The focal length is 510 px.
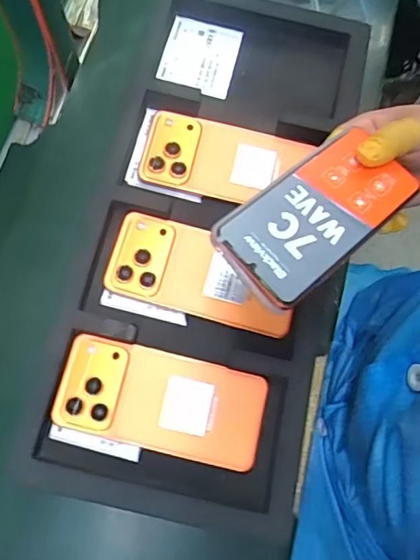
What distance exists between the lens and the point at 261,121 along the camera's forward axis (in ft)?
1.61

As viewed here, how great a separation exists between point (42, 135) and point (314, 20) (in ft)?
1.04

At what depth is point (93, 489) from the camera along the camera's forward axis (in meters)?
0.38

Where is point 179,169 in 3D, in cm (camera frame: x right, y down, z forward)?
(-2.8, -10.2, 46.3)

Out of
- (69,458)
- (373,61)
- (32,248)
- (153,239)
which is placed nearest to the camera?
(69,458)

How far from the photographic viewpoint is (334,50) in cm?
52.0

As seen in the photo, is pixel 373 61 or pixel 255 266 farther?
pixel 373 61

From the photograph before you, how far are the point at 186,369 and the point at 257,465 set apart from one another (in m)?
0.09

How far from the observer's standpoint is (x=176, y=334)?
16.96 inches

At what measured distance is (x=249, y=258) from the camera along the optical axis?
348 mm

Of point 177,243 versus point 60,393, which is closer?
point 60,393

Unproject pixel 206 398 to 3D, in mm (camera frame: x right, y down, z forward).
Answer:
(-3, 96, 413)

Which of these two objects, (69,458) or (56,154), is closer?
(69,458)

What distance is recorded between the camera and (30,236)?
528 millimetres

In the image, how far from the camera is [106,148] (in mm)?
565

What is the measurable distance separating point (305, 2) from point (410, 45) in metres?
0.31

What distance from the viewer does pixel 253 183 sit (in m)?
0.47

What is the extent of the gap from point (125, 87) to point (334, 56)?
9.19 inches

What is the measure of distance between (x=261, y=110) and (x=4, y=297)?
1.037ft

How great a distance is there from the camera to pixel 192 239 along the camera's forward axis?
1.474ft

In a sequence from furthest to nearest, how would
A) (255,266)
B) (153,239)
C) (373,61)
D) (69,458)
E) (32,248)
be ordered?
(373,61)
(32,248)
(153,239)
(69,458)
(255,266)

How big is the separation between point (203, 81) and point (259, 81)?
5.6 cm

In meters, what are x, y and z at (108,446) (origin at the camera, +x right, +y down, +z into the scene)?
(-0.081, 0.134, 0.407)
